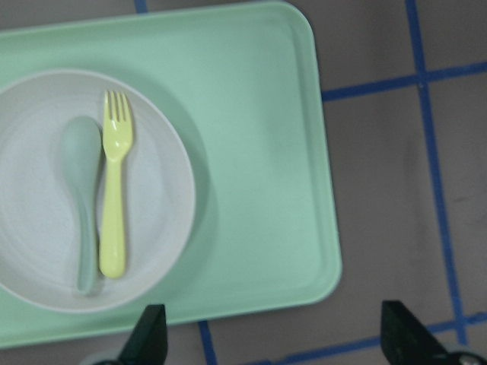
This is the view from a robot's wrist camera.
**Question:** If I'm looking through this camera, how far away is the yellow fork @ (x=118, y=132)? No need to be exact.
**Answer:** Approximately 30 cm.

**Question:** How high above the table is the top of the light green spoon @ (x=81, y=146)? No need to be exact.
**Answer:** Its top is 2 cm up.

